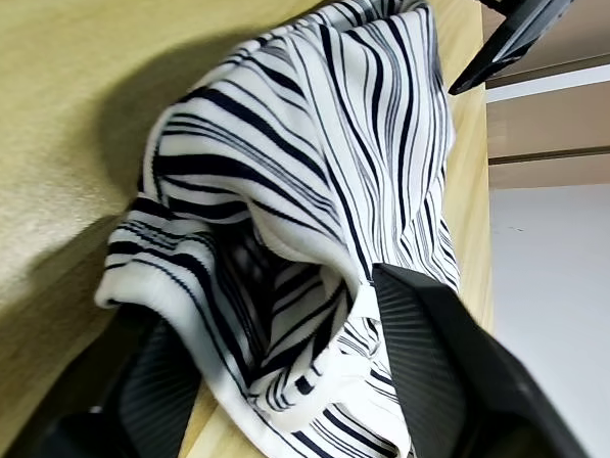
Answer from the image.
Question: How long would a straight line from the point at (507,47) to the point at (95,244) be, in centimetres?
Answer: 20.9cm

Question: How long would a straight line from the point at (24,131) to the point at (228,66) be, in centimetres?
Answer: 5.1cm

Question: How long would a straight line from the point at (303,57) to the point at (181,151) be, in centimetres?
Answer: 5.9cm

Question: How far is the point at (228,66) from me, looking through this camera, in centimetres?
Answer: 8.6cm

Question: How much farther into the scene does the point at (507,47) lie than the point at (303,57), in centimetres?
Answer: 6.2cm

Question: The point at (181,151) or the point at (321,54), which one's closer?
Answer: the point at (181,151)

